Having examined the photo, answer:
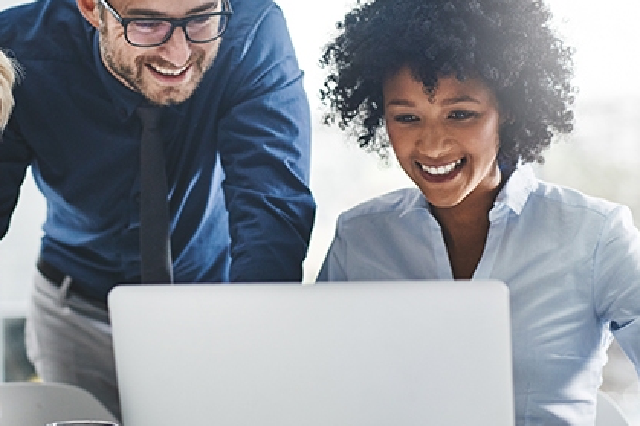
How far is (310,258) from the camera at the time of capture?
214cm

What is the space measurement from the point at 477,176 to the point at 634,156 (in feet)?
6.31

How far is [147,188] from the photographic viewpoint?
2.11m

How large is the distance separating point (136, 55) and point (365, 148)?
19.3 inches

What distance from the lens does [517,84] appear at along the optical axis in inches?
75.1

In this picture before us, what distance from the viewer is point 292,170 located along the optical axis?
2076 millimetres

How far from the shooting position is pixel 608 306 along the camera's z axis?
172cm

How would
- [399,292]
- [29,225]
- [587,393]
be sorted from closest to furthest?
[399,292], [587,393], [29,225]

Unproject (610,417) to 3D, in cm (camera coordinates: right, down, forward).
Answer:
(47, 34, 171)

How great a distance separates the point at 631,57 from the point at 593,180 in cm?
43

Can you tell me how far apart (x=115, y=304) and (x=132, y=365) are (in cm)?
6

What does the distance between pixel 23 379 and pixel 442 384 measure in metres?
2.29

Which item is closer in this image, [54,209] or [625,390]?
[54,209]

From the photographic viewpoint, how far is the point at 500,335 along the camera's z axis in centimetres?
96

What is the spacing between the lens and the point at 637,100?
3.54 meters

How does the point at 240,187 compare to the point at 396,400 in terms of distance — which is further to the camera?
the point at 240,187

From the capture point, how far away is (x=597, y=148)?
355 cm

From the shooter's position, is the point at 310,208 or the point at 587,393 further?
the point at 310,208

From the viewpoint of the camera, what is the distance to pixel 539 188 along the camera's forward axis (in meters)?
1.85

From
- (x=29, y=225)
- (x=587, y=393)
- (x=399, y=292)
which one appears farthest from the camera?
(x=29, y=225)

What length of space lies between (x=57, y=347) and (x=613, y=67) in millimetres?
2128

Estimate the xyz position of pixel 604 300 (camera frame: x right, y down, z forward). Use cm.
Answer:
(47, 14, 173)

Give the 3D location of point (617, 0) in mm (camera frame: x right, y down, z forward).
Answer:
(996, -712, 3504)
